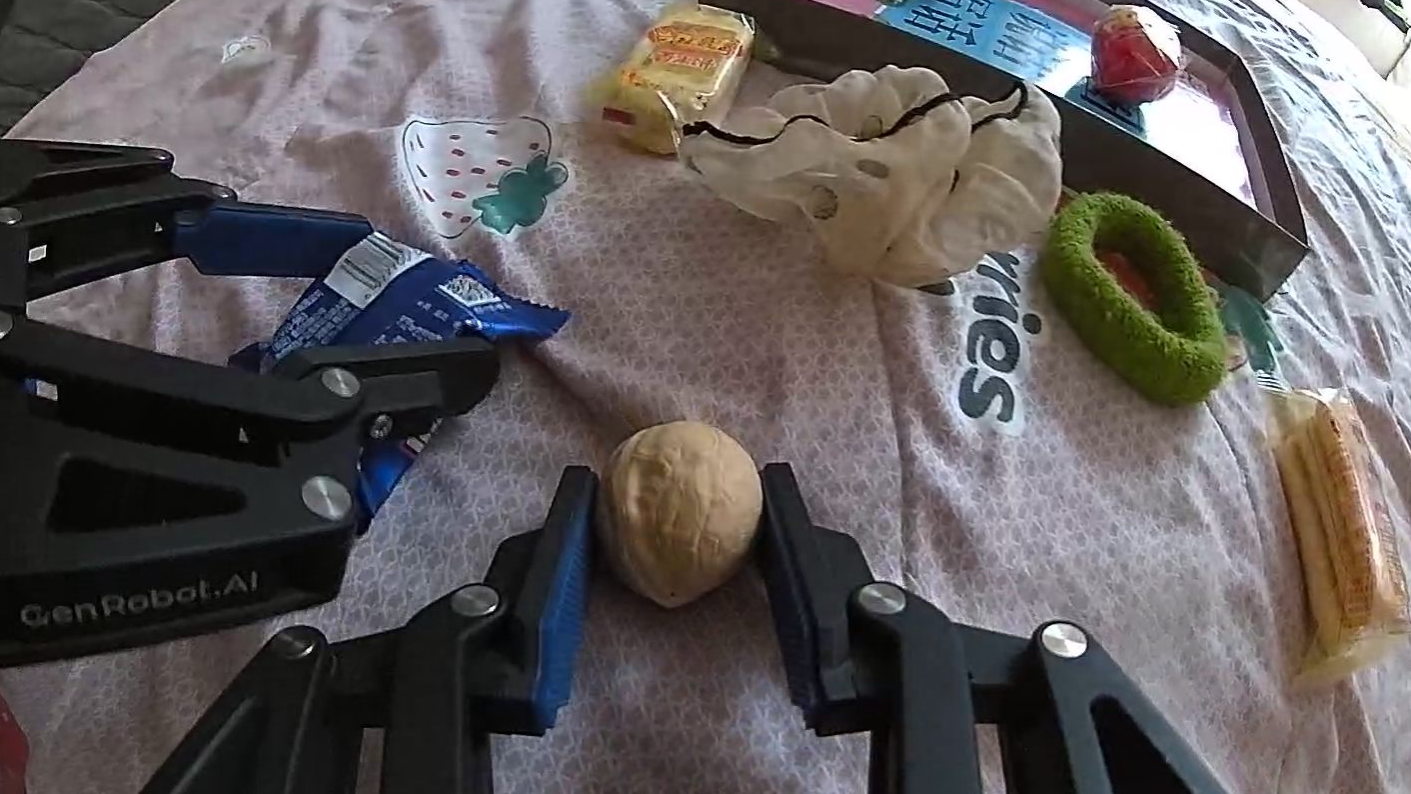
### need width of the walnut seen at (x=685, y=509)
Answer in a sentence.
The width across the walnut seen at (x=685, y=509) works out to 29mm.

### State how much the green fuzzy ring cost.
The photo doesn't show what the green fuzzy ring cost, so I can't tell.

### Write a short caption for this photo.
Robot gripper holding a walnut

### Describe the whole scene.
Black gripper jaws with blue pads close around a walnut above a pale pink cloth printed with strawberries, while another gripper on the left is at a blue wrapper. Further back are a sheer white scrunchie with black trim, a fuzzy green ring and packaged snacks. An open box with a round red item in it sits at the top right.

